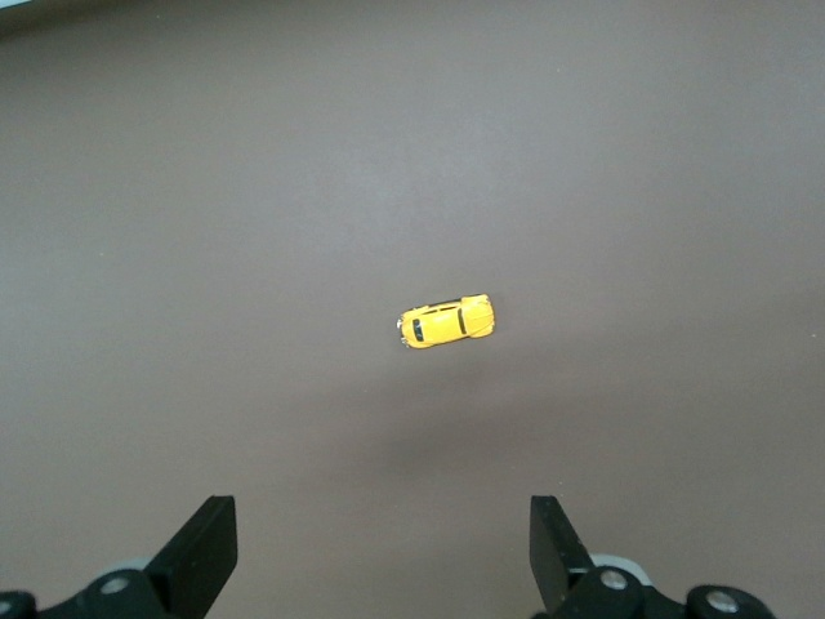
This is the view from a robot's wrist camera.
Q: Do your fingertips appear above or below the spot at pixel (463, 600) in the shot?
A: above
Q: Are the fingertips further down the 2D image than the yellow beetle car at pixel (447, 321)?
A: yes
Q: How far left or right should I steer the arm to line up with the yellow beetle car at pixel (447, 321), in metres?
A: right: 0.044
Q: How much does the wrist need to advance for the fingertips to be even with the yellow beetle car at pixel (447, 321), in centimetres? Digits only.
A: 38.9
